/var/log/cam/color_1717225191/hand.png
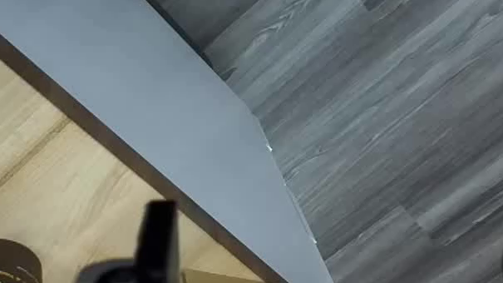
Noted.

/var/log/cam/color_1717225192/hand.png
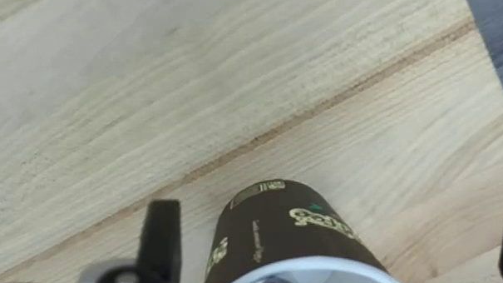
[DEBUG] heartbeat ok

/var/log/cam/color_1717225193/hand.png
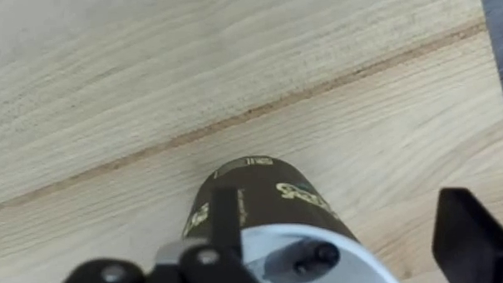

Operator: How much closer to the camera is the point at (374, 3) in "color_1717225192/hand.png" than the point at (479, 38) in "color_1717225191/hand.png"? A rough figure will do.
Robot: 1.2 meters.
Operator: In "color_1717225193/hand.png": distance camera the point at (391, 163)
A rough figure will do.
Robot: 0.3 meters.
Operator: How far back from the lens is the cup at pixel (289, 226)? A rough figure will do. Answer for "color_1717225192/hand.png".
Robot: 0.2 meters.
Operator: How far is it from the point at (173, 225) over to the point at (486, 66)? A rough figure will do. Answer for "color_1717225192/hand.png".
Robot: 0.2 meters.
